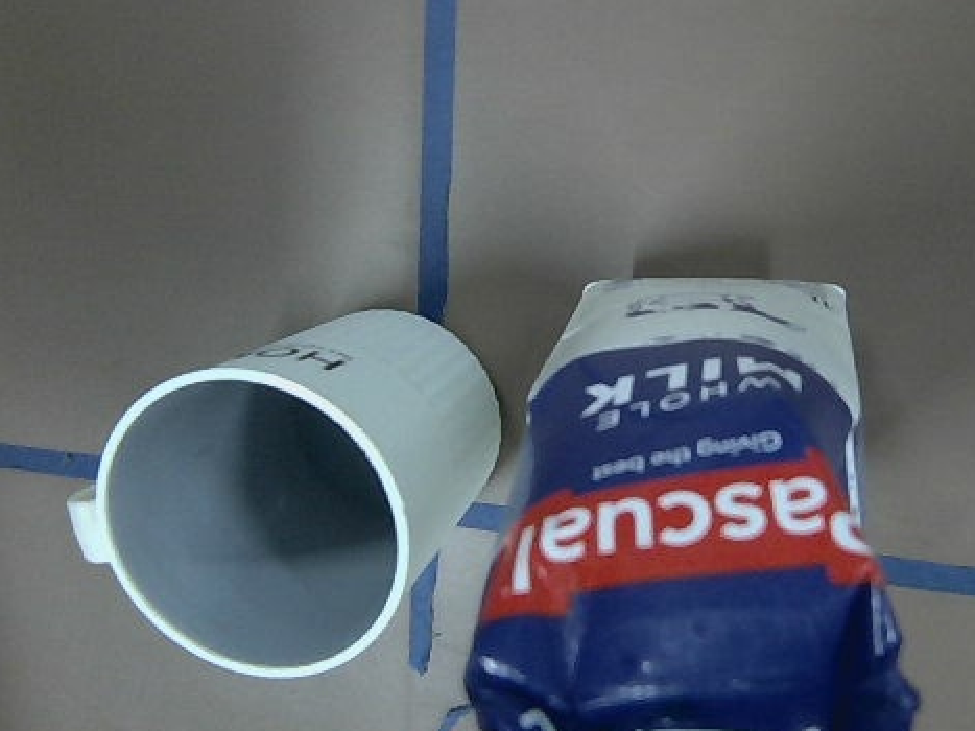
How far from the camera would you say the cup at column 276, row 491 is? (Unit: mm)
311 mm
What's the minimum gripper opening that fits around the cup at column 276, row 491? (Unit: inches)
3.1 in
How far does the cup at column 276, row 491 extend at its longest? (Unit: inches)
4.5 in
